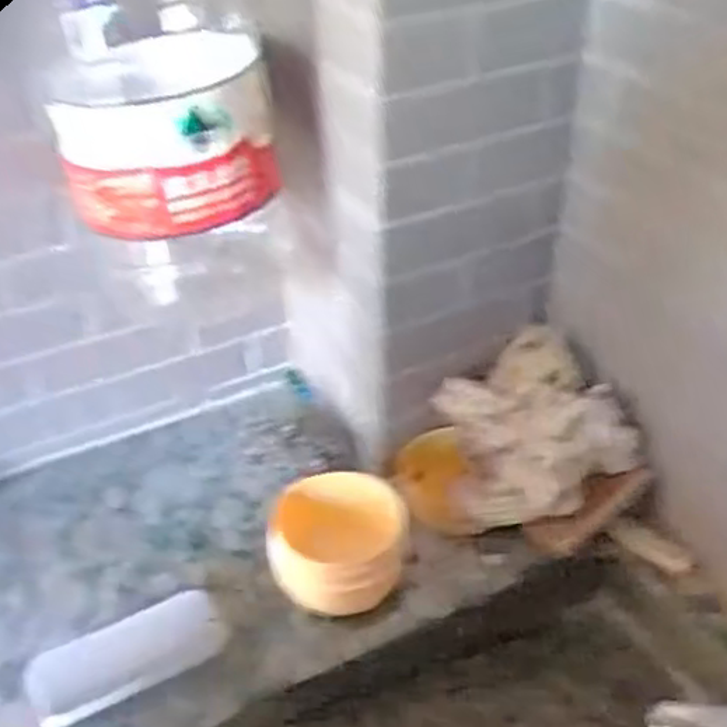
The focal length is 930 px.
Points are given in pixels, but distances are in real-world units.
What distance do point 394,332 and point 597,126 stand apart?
8.89 inches

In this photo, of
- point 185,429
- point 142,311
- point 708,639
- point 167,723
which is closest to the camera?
point 167,723

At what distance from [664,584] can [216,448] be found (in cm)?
42.6

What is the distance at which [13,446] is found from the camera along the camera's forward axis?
2.788ft

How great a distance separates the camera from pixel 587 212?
757 millimetres

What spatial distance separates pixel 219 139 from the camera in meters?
0.631

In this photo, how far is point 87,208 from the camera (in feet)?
2.154

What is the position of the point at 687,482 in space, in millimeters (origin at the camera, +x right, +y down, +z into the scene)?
(266, 98, 750)

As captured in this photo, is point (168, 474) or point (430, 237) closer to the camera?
point (430, 237)

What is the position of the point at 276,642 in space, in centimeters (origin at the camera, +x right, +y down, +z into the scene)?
(-6.7, 21.3, 70.2)

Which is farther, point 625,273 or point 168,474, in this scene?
point 168,474

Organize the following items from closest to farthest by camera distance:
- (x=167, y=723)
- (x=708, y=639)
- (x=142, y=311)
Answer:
(x=167, y=723), (x=708, y=639), (x=142, y=311)

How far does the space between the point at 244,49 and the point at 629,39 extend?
10.77 inches

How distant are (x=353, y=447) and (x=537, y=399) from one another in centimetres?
16.7

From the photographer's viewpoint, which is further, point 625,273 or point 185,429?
point 185,429

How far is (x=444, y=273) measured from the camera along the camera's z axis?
75.5 centimetres

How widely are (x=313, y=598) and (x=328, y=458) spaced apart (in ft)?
0.462

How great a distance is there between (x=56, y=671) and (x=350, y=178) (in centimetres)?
41.7

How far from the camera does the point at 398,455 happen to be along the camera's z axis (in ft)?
2.774

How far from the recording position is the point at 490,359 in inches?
32.18

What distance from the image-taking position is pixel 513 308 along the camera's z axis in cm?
79.9

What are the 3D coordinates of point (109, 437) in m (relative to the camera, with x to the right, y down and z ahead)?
(-0.241, 0.071, 0.885)

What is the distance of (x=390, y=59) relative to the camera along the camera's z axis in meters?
0.704
